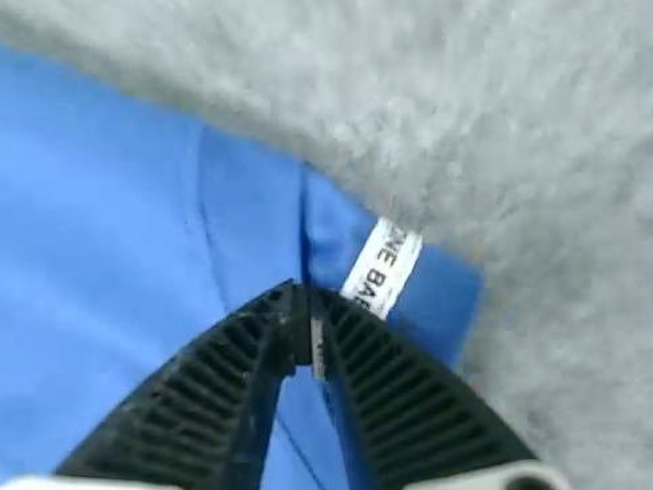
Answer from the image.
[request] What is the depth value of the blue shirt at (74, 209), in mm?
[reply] Approx. 133 mm
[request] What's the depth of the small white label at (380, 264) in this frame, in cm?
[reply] Approx. 13.0 cm
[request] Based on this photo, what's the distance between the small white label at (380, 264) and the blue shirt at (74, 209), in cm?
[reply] Approx. 6.7 cm
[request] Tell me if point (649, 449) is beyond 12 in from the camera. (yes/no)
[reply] No
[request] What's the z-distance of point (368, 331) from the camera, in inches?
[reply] Approx. 4.6 in
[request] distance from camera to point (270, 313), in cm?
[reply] Approx. 12.0 cm
